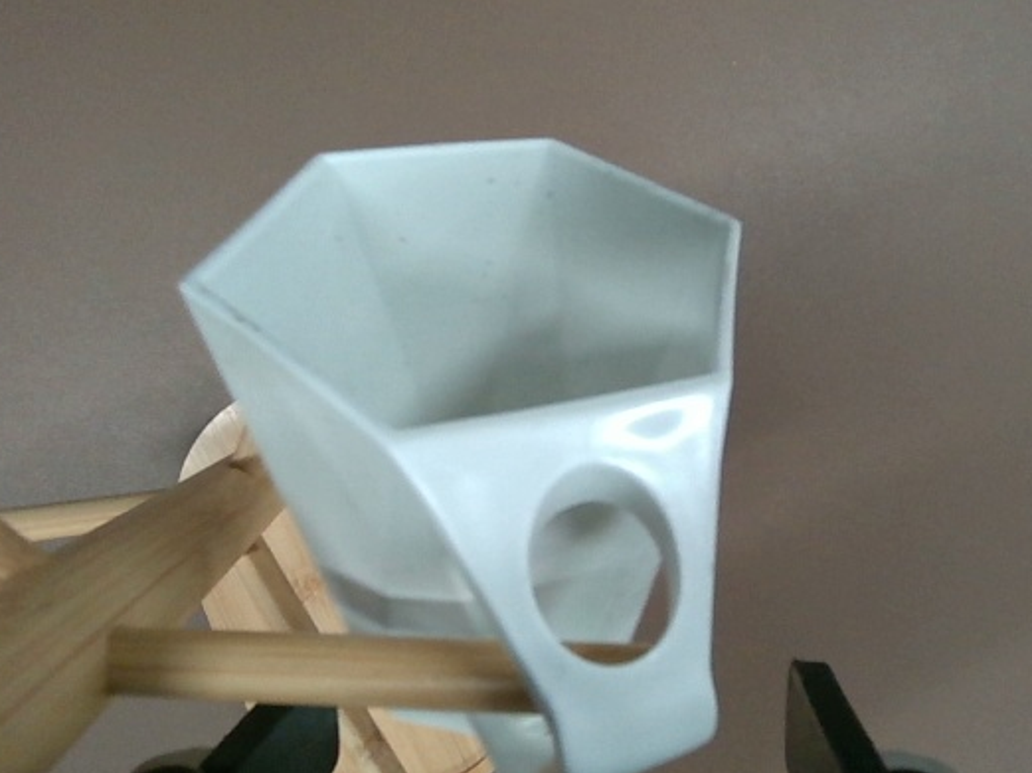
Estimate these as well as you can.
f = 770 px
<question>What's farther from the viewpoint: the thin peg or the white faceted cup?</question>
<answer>The white faceted cup</answer>
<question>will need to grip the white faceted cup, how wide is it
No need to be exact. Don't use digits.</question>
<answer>Eight centimetres</answer>
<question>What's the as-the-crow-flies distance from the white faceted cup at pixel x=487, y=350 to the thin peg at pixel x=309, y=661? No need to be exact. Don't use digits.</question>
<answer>Ten centimetres</answer>
